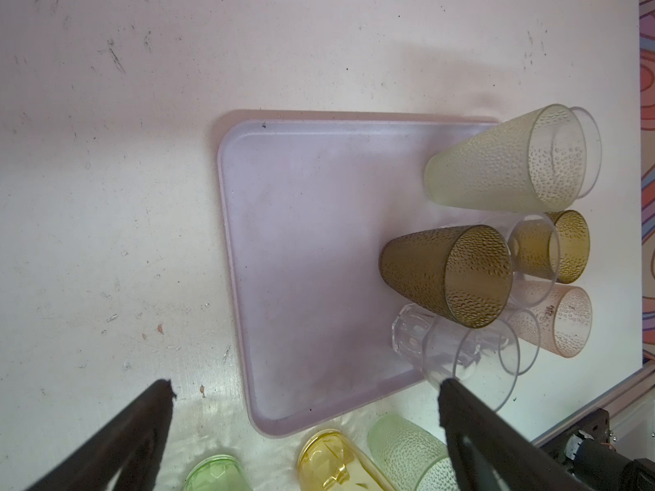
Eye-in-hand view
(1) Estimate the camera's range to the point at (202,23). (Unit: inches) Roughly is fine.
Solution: 8 in
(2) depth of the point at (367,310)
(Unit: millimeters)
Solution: 298 mm
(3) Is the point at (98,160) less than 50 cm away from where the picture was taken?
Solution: Yes
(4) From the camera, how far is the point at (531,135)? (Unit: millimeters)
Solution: 228 mm
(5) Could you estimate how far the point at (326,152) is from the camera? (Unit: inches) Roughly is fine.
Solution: 11 in
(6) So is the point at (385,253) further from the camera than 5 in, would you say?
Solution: Yes
